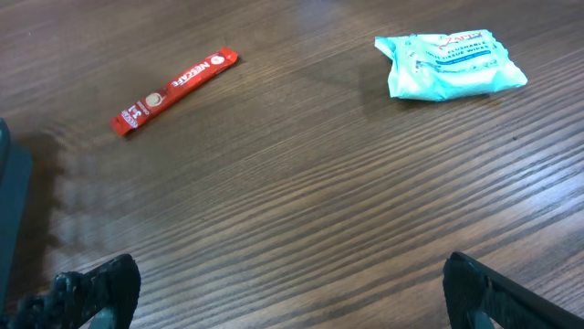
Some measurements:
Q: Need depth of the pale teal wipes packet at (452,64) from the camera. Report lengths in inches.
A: 11 in.
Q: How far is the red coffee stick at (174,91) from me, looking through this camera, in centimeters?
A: 32 cm.
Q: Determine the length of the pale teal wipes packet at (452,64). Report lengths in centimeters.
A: 11 cm.
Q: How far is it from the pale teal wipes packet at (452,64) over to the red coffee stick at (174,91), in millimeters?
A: 280 mm.
